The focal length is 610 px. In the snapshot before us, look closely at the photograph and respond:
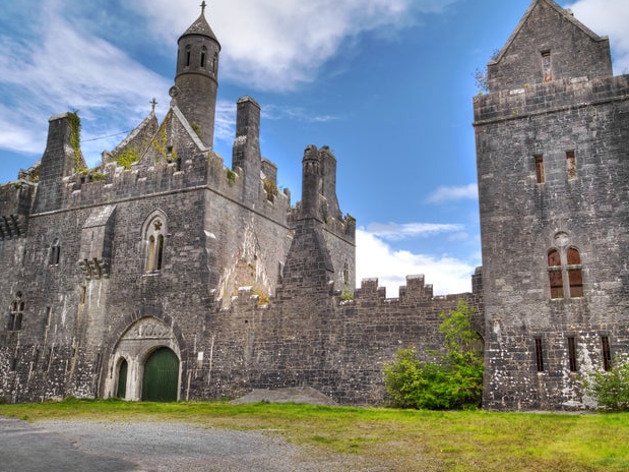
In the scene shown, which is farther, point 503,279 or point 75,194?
point 75,194

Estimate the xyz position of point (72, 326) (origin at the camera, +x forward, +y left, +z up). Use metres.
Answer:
(26.24, 10.37, -3.86)

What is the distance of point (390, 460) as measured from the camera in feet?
30.2

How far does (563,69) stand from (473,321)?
8319 mm

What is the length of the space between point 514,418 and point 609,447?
4.40 m

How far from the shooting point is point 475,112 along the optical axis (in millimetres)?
19667

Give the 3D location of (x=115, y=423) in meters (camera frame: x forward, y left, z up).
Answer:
(14.90, 4.85, -4.57)

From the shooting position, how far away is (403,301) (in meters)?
20.1

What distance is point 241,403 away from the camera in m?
21.5

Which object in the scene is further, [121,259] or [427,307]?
[121,259]

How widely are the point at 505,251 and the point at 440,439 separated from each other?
27.6 ft

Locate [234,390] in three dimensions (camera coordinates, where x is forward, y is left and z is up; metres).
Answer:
(22.20, 2.92, -5.59)

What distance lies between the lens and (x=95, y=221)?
26.6 metres

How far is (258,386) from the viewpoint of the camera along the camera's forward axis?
2182cm

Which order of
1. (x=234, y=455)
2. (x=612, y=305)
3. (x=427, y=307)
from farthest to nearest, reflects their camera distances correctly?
(x=427, y=307) → (x=612, y=305) → (x=234, y=455)

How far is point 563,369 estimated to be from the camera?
1658cm

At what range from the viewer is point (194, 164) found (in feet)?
82.7

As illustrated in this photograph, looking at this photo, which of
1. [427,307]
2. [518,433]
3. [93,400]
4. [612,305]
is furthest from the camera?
[93,400]

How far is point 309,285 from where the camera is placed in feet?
71.8

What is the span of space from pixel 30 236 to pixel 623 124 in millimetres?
25281

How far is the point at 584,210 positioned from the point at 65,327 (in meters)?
21.1

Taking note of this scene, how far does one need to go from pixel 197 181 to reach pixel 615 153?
15318mm

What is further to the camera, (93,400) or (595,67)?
(93,400)
